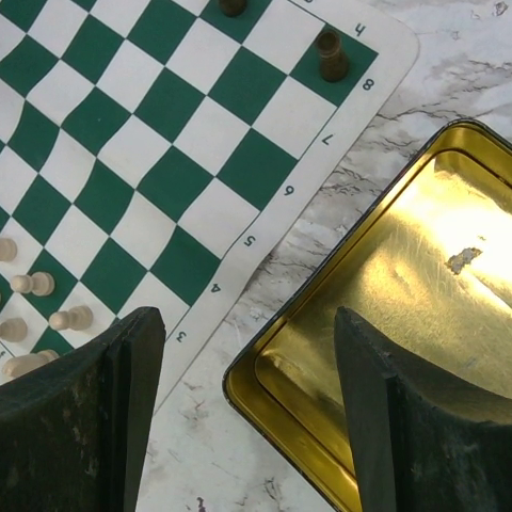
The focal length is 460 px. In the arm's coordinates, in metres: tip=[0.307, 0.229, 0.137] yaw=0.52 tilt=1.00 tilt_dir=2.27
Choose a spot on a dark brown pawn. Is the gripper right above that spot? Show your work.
Dark brown pawn: pixel (334, 59)
Going straight down, the gripper lands at: (311, 313)
Error right in the image ≈ 0.019 m
Error up in the image ≈ 0.132 m
Image right, in the arm's axes = (cos(yaw), sin(yaw)) = (cos(0.52), sin(0.52)) = (0.868, 0.497)
Image up, in the arm's axes = (-sin(yaw), cos(yaw)) = (-0.497, 0.868)
Move = error right × image right + error up × image up = 0.019 × (0.868, 0.497) + 0.132 × (-0.497, 0.868) = (-0.049, 0.124) m
Goal = tip + move = (0.307, 0.229) + (-0.049, 0.124) = (0.258, 0.353) m
Length of the move = √((-0.049)² + 0.124²) = 0.133 m
Lined up (within 0.02 m)? 0.133 ≥ 0.02, so no
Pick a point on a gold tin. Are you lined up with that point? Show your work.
Gold tin: pixel (484, 266)
Going straight down, the gripper lands at: (311, 313)
Error right in the image ≈ 0.090 m
Error up in the image ≈ 0.023 m
Image right, in the arm's axes = (cos(yaw), sin(yaw)) = (cos(0.52), sin(0.52)) = (0.868, 0.497)
Image up, in the arm's axes = (-sin(yaw), cos(yaw)) = (-0.497, 0.868)
Move = error right × image right + error up × image up = 0.090 × (0.868, 0.497) + 0.023 × (-0.497, 0.868) = (0.067, 0.065) m
Goal = tip + move = (0.307, 0.229) + (0.067, 0.065) = (0.374, 0.294) m
Length of the move = √(0.067² + 0.065²) = 0.093 m
Lined up (within 0.02 m)? 0.093 ≥ 0.02, so no
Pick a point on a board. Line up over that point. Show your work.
Board: pixel (136, 123)
Going straight down, the gripper lands at: (311, 313)
Error right in the image ≈ -0.113 m
Error up in the image ≈ 0.123 m
Image right, in the arm's axes = (cos(yaw), sin(yaw)) = (cos(0.52), sin(0.52)) = (0.868, 0.497)
Image up, in the arm's axes = (-sin(yaw), cos(yaw)) = (-0.497, 0.868)
Move = error right × image right + error up × image up = -0.113 × (0.868, 0.497) + 0.123 × (-0.497, 0.868) = (-0.159, 0.051) m
Goal = tip + move = (0.307, 0.229) + (-0.159, 0.051) = (0.148, 0.280) m
Length of the move = √((-0.159)² + 0.051²) = 0.167 m
Lined up before the move (within 0.02 m)? 0.167 ≥ 0.02, so no
